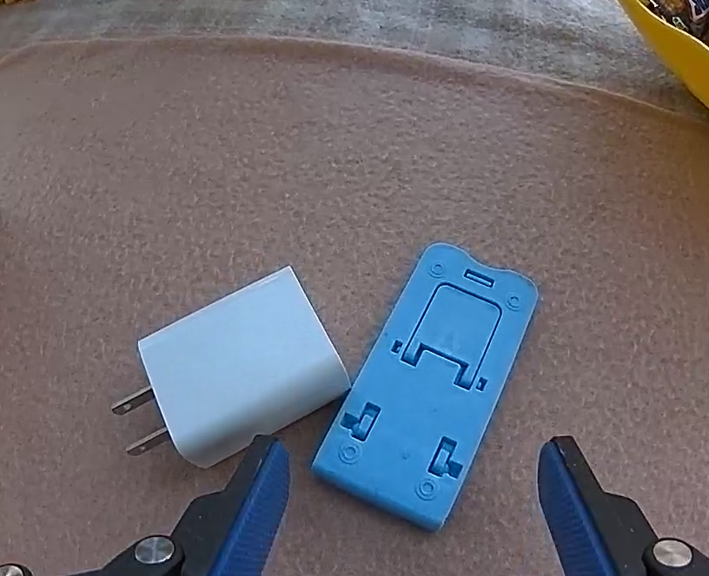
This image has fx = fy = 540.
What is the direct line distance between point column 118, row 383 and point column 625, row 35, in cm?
25.6
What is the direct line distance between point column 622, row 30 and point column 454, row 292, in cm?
17.2
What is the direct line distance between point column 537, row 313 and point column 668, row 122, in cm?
10.9
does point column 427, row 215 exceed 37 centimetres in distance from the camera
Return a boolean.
false
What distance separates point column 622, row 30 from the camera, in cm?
21.4
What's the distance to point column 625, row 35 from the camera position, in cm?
21.2
